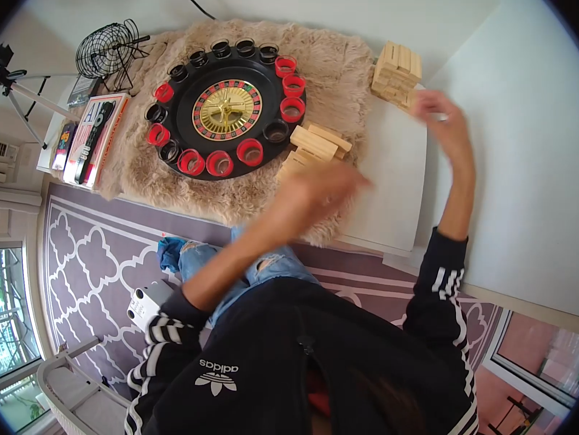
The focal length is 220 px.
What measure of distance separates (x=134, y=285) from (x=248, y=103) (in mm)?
865

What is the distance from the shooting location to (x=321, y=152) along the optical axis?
31.3cm

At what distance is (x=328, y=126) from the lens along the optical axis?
367 millimetres

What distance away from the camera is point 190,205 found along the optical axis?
34.8 cm

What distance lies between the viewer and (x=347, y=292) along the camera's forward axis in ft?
2.482

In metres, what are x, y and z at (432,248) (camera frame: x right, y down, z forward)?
(0.227, 0.047, 0.299)

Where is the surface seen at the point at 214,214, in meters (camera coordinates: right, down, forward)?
(-0.125, -0.005, 0.355)

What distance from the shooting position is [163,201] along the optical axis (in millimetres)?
347

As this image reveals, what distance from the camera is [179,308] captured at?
25.8 centimetres

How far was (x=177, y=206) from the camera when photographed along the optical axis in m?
0.355

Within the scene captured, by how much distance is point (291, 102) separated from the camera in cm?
32.1

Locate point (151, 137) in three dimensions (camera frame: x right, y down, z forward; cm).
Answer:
(-24.5, -14.4, 32.2)

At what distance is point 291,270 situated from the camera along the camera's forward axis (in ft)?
1.809
